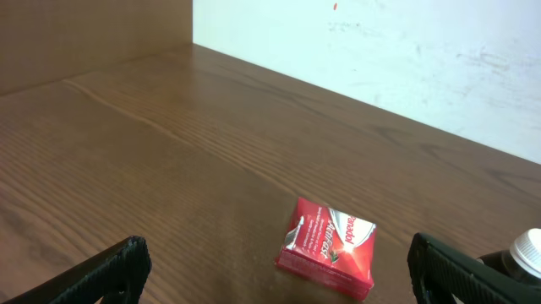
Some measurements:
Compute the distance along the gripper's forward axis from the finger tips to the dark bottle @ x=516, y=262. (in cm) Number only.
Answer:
7.0
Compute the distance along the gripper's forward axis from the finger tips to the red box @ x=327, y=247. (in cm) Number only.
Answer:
11.5
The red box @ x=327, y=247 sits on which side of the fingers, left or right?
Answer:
right
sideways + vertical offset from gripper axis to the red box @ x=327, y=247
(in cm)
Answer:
right by 5.0 and down by 11.5
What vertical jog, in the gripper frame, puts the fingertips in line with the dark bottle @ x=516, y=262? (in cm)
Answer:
down by 8.4
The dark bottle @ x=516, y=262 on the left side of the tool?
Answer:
no
